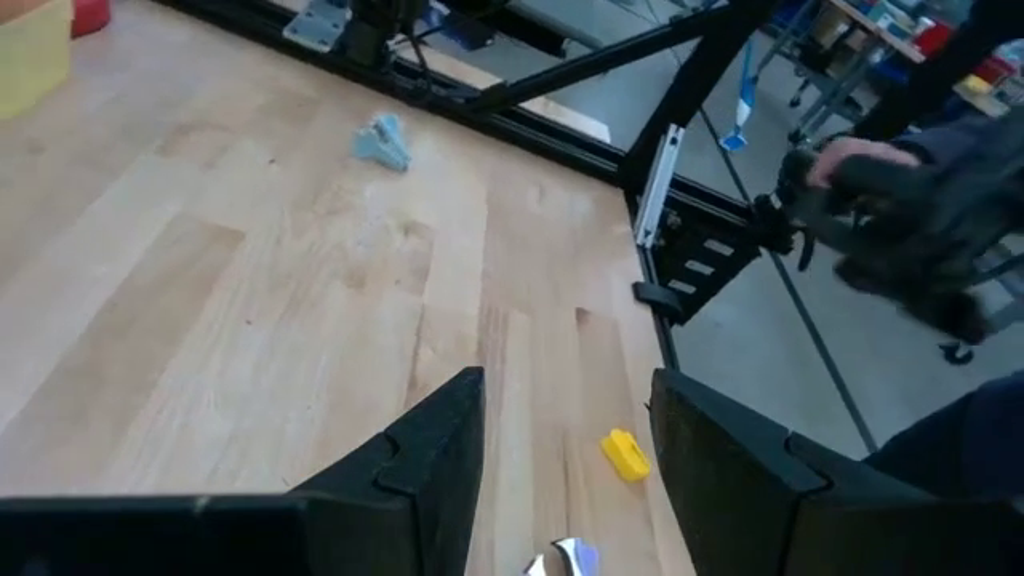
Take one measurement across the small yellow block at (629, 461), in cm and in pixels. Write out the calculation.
Actual size ≈ 3.6 cm
Opposite edges: (611, 434), (641, 478)
Size in pixels = √((641 − 611)² + (478 − 434)²) = 53 px
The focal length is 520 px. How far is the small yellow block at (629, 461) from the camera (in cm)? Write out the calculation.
Distance from the camera = focal length × actual size / size in pixels = 520 × 3.6 / 53 = 35.3 cm
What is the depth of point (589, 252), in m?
0.563
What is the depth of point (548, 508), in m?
0.340
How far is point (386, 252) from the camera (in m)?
0.436
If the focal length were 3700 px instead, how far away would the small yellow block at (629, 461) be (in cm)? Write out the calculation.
Distance from the camera = focal length × actual size / size in pixels = 3700 × 3.6 / 53 = 251.3 cm
